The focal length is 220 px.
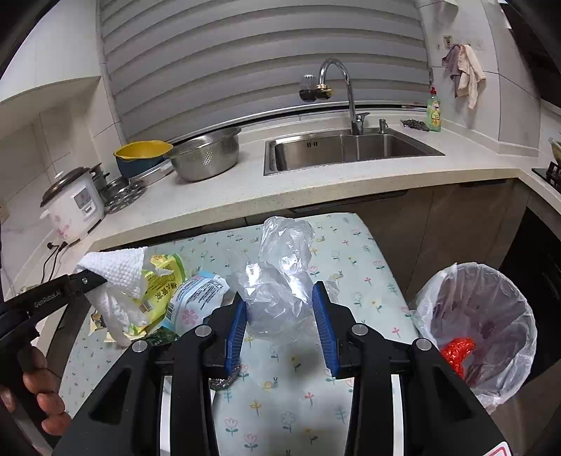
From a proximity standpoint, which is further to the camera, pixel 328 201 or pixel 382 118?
pixel 382 118

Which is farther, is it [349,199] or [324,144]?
[324,144]

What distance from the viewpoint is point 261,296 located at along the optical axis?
0.375 ft

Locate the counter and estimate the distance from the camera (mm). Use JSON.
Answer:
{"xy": [315, 179], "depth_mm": 484}

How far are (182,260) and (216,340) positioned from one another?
425 mm

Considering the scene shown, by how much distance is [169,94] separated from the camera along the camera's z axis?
2.525ft

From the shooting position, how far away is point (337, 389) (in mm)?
198

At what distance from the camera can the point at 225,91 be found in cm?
80.7

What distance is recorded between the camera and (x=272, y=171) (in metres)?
0.57

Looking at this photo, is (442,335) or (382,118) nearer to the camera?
(442,335)

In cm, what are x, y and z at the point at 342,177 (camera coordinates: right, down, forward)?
(13.7, -13.2, 46.8)

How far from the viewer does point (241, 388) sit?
0.718 feet

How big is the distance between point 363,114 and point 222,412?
3.388ft

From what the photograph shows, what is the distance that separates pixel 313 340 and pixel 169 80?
1.14 meters

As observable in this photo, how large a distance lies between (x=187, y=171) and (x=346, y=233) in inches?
19.75

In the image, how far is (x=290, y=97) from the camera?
0.85 m

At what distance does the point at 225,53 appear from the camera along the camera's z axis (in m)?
0.69

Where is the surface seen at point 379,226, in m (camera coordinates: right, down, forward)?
(0.263, -0.025, 0.543)
